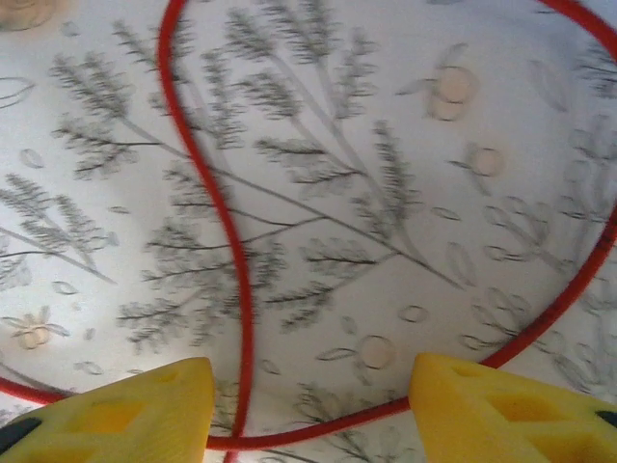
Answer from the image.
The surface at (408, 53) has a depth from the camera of 93 millimeters.
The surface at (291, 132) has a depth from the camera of 96 millimeters.
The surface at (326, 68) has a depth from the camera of 95 millimeters.
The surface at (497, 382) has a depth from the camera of 74 millimeters.
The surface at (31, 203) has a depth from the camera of 104 millimeters.
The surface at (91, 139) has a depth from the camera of 102 millimeters.
